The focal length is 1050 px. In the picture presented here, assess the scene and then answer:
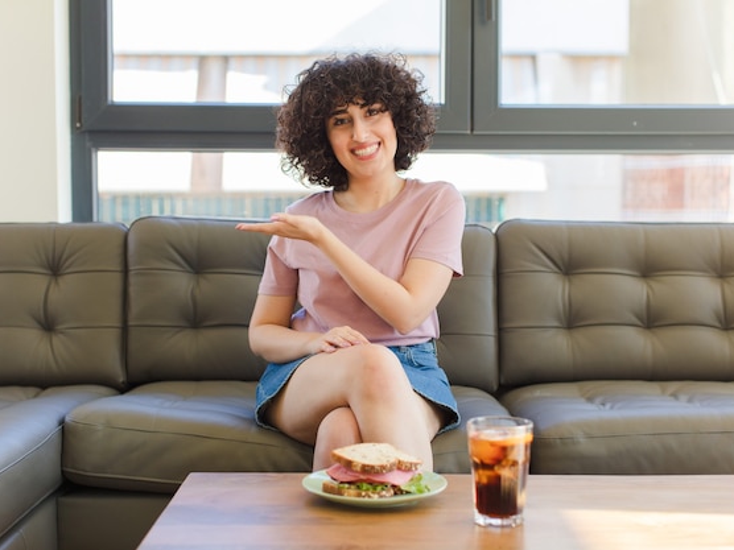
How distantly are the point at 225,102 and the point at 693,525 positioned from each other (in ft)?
7.30

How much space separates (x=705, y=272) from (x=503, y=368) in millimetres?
588

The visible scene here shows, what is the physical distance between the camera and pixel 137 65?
3240 mm

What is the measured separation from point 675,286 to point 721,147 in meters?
0.72

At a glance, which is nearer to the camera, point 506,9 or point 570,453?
point 570,453

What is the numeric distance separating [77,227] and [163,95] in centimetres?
65

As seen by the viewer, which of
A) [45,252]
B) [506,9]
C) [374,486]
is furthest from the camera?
[506,9]

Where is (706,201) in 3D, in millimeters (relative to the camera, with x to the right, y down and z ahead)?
(1066, -232, 3303)

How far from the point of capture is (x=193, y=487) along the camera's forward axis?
1.54 m

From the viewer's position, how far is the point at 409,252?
7.36 feet

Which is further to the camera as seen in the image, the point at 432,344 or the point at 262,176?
the point at 262,176

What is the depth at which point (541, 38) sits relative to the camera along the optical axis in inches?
128

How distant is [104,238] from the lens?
2736mm

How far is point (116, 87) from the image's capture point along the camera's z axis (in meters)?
3.24

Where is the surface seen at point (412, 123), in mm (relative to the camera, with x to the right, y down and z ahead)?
(103, -343, 2375)

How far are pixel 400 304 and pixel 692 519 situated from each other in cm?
85

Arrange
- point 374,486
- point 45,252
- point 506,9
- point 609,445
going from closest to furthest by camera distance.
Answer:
1. point 374,486
2. point 609,445
3. point 45,252
4. point 506,9

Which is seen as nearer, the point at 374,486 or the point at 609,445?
the point at 374,486

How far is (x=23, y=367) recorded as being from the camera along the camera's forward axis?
2.61 m

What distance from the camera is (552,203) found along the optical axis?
3.29 meters

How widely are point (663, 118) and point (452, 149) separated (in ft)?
2.11

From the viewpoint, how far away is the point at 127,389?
2662 mm

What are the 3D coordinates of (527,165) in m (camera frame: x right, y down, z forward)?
(0.50, -0.34, 3.27)
